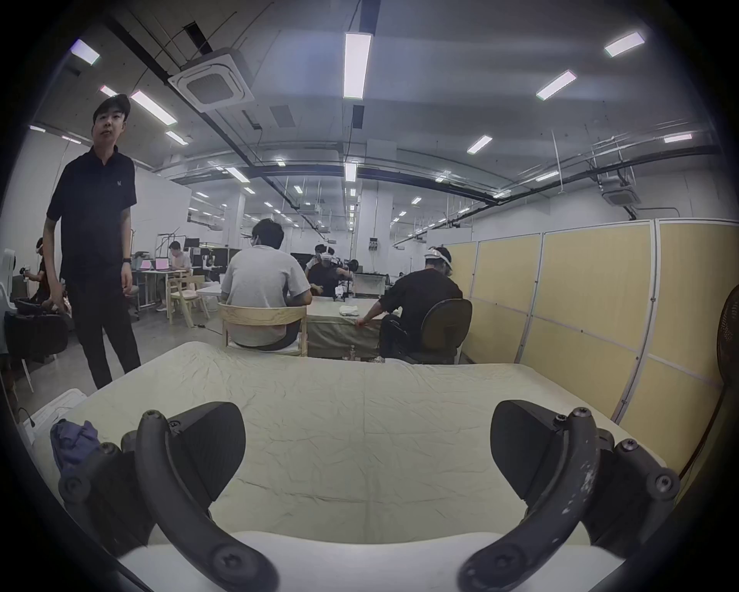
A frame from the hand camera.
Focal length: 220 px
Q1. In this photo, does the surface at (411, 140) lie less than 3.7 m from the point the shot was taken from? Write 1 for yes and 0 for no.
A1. 0

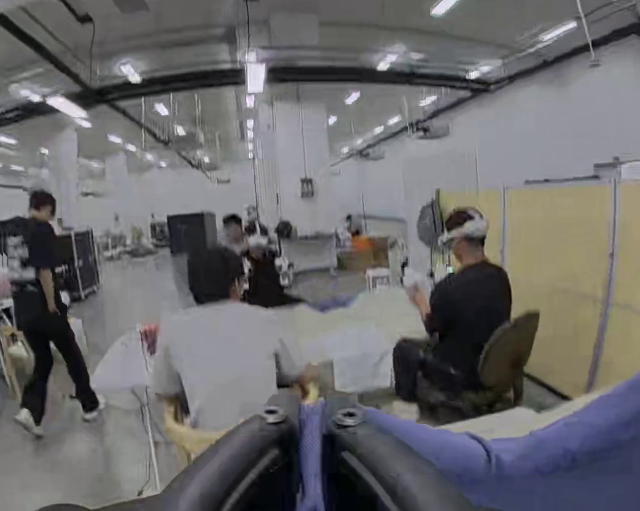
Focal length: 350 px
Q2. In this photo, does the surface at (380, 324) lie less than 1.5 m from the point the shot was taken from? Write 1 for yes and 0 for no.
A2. 0

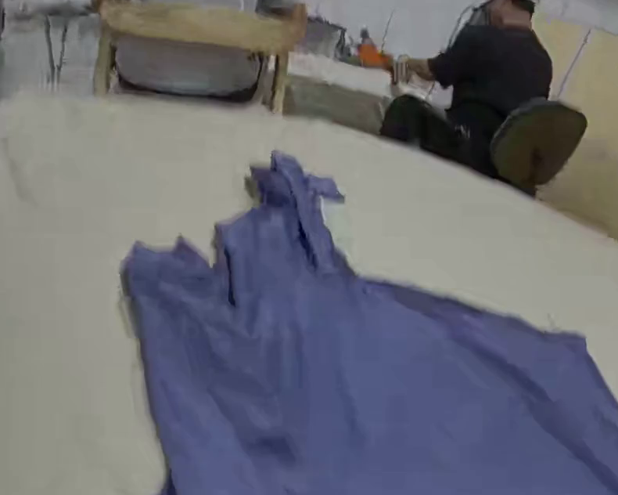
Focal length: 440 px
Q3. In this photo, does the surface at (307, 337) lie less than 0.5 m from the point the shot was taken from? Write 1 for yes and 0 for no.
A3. 1

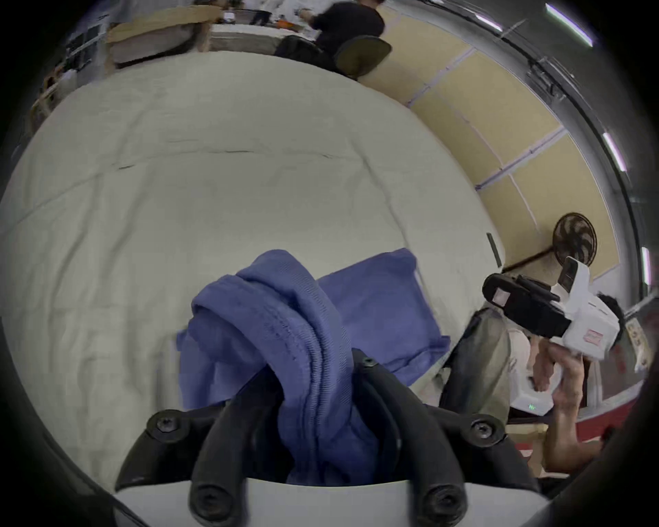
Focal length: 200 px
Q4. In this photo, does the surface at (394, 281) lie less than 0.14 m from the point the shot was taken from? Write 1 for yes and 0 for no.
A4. 0

